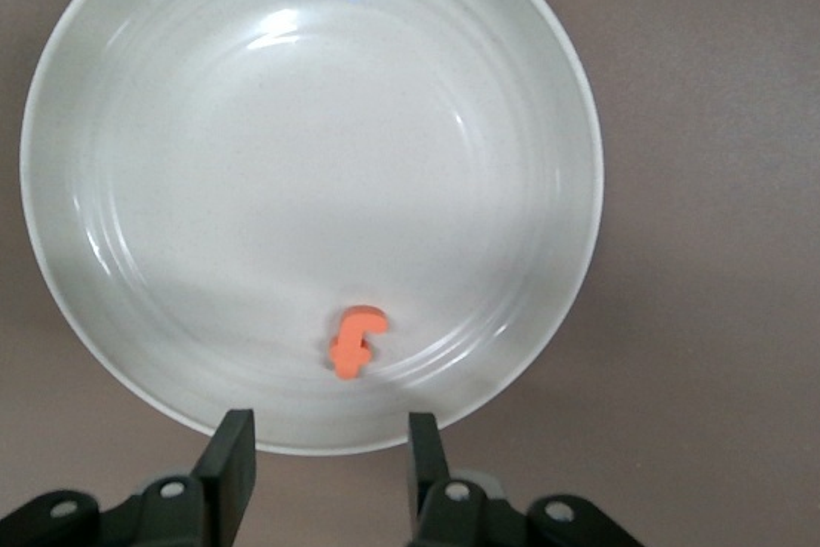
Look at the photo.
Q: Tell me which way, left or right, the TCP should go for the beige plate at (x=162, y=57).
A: left
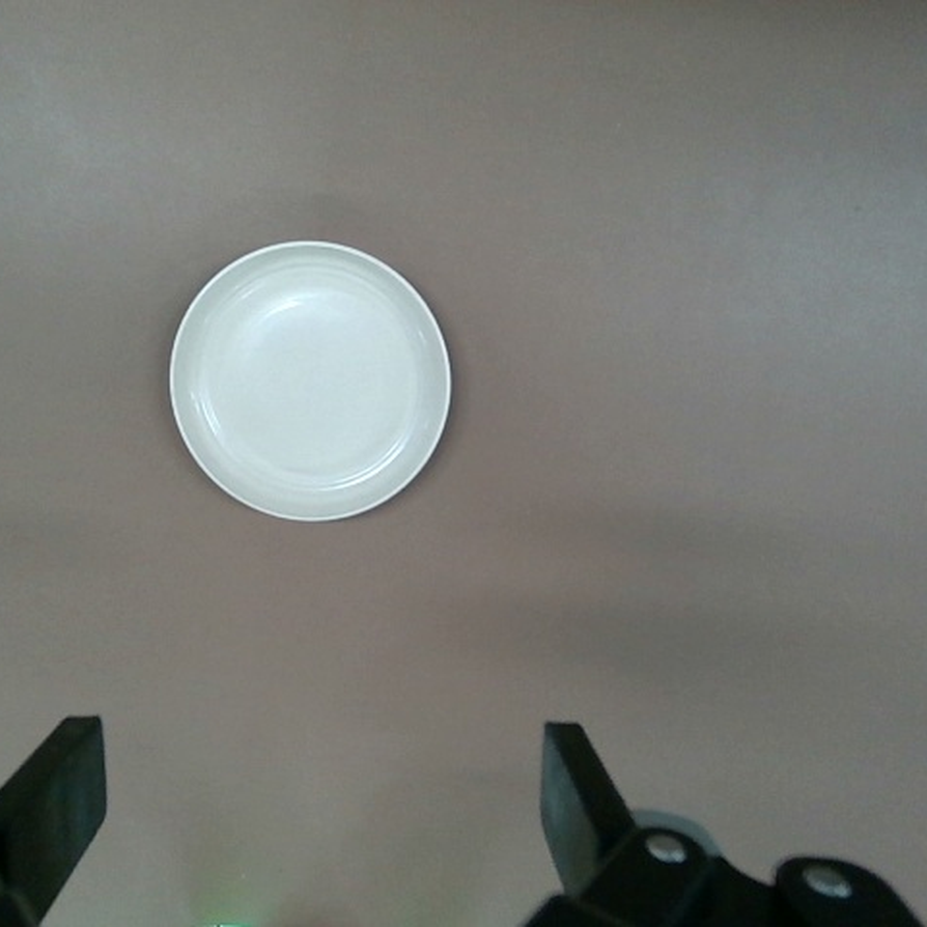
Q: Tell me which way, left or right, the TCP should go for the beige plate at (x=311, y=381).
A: left
